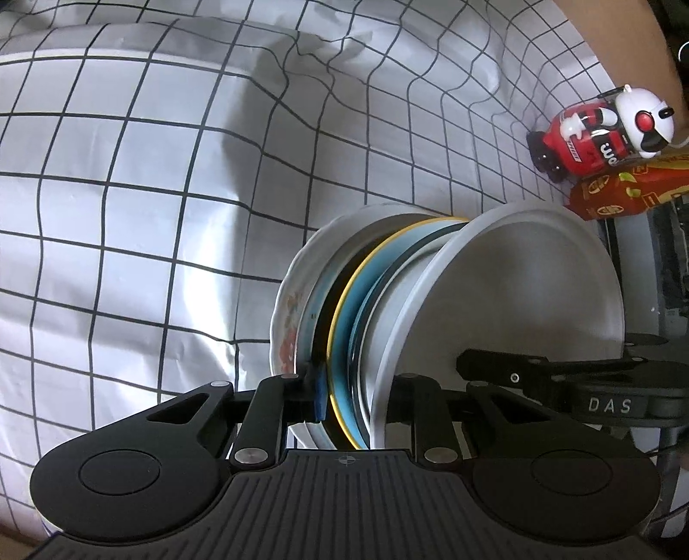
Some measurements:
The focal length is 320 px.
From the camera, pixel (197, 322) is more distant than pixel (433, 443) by 0.104 metres.
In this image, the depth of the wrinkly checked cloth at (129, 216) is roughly 0.139 metres.
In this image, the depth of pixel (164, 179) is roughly 0.142 metres.
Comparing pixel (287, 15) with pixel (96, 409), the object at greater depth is pixel (287, 15).
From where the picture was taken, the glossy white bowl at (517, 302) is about 0.158 metres away.
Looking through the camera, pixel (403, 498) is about 0.047 metres away.
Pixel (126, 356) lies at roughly 0.146 metres from the camera.
